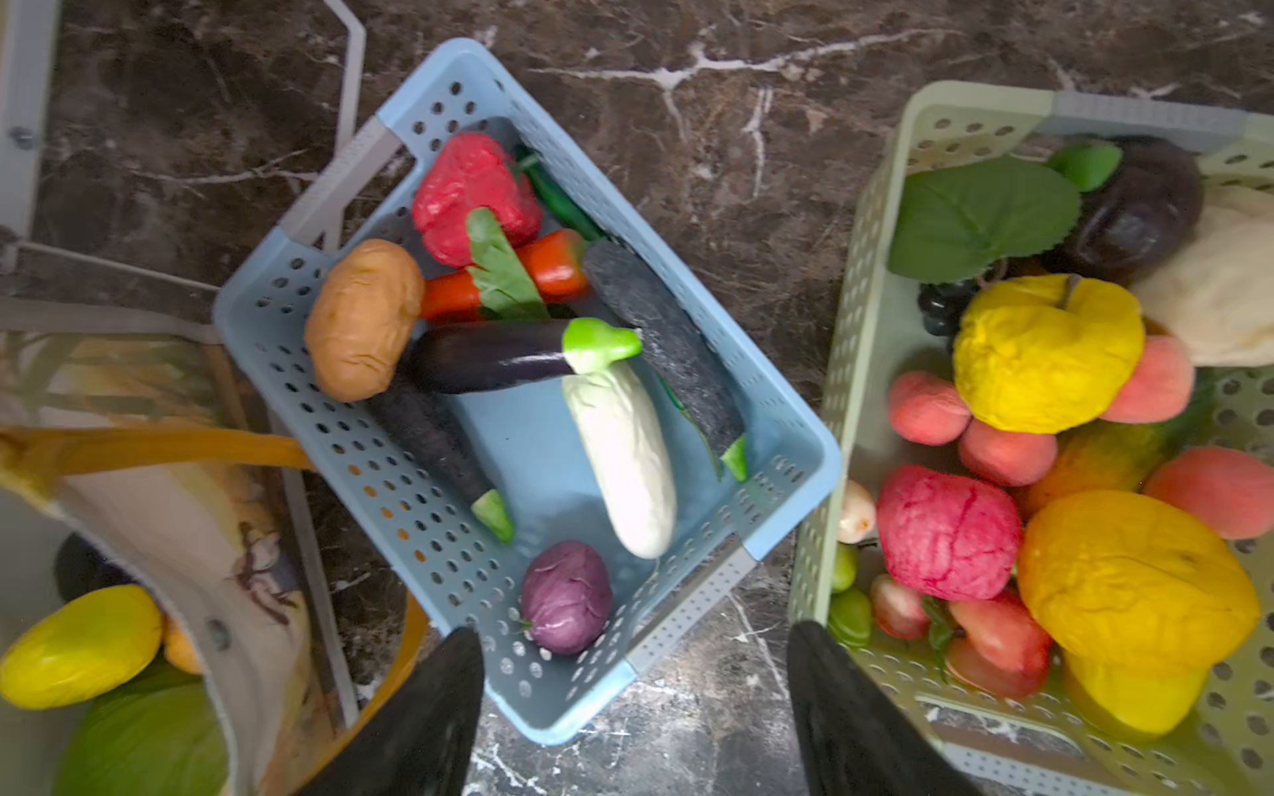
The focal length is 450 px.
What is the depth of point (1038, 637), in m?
0.23
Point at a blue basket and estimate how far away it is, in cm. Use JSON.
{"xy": [462, 573], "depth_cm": 26.6}
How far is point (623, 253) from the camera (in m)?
0.26
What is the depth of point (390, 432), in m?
0.29
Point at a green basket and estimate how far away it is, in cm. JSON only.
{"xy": [966, 123], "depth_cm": 22.3}
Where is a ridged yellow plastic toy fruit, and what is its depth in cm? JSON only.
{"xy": [1134, 584], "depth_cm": 17.8}
